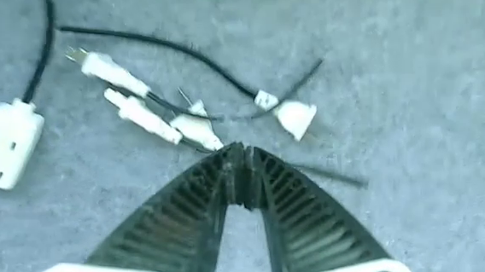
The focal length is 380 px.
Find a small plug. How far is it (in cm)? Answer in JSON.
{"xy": [96, 64], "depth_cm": 23.6}
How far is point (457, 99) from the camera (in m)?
0.258
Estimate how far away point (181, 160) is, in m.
0.262
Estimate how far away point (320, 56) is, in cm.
25.5
